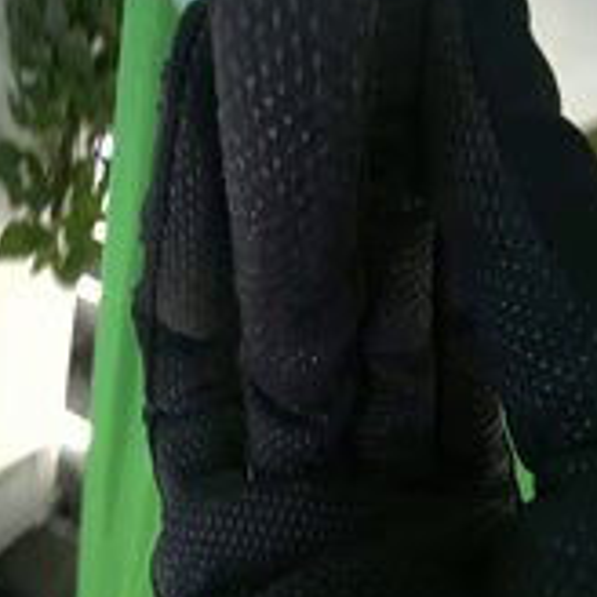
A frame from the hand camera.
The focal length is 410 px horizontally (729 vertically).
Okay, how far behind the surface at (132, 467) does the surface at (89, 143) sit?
approx. 4.7 ft

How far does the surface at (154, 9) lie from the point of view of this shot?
approx. 4.0 ft

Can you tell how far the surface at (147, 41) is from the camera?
approx. 4.0 ft

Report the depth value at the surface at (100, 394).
approx. 4.5 ft

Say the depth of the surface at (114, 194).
approx. 4.2 ft

